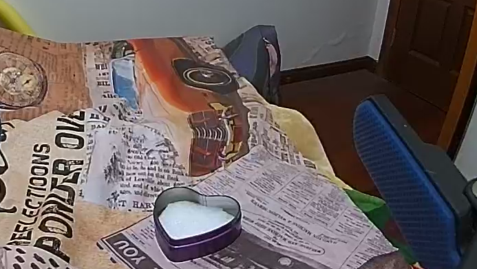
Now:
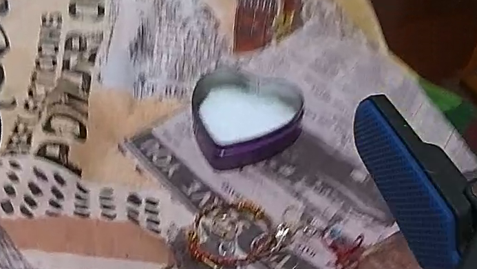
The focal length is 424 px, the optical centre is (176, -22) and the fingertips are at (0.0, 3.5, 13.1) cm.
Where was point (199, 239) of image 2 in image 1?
out of view
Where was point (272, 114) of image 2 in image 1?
[217, 219]
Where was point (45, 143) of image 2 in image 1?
[41, 237]
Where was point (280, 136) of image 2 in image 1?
[223, 234]
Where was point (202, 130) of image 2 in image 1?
[162, 231]
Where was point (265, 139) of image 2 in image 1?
[210, 236]
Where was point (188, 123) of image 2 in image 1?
[150, 227]
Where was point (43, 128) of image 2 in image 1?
[39, 227]
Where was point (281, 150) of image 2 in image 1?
[223, 247]
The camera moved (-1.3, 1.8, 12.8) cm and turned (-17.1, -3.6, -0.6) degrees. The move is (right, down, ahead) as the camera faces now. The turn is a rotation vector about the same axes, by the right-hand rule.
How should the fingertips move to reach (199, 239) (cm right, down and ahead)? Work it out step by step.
In image 1: out of view, so can't triangulate
Estimated depth ~ 25.8 cm
Right of the camera ~ 1.6 cm
Down from the camera ~ 18.4 cm
From the fingertips = (right, down, depth) - fingertips = (1.6, 18.4, 25.8) - (0.0, 3.5, 13.1) = (1.6, 14.9, 12.7) cm
Between the fingers? no
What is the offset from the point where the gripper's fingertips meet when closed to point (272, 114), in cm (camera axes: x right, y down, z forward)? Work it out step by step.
In image 1: (217, 219)
Lens distortion: too large to triangulate
Estimated depth ~ 35.8 cm
Right of the camera ~ 8.5 cm
Down from the camera ~ 12.1 cm
From the fingertips = (right, down, depth) - fingertips = (8.5, 12.1, 35.8) - (0.0, 3.5, 13.1) = (8.5, 8.6, 22.7) cm
Between the fingers? no
